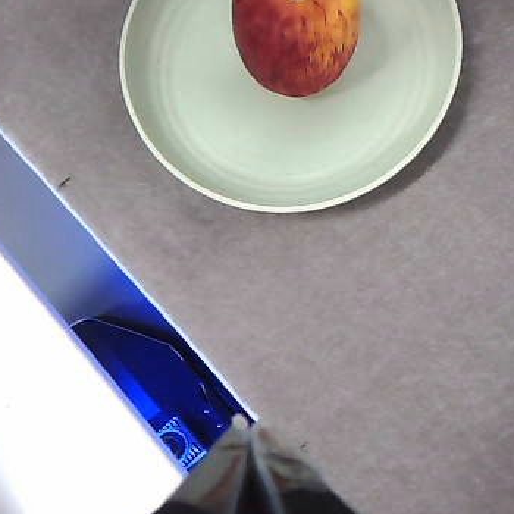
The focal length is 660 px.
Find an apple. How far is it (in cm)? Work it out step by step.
Pixel: (295, 9)
Edges: (234, 29), (359, 29)
Span in pixels = 359 - 234 = 125 px
Actual span ~ 6.7 cm
Distance from the camera = focal length * actual span / span in pixels = 660 * 6.7 / 125 = 35.4 cm
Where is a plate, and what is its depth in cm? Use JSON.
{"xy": [257, 149], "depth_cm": 40.5}
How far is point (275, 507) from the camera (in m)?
0.095
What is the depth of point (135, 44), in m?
0.409
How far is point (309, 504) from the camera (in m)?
0.096
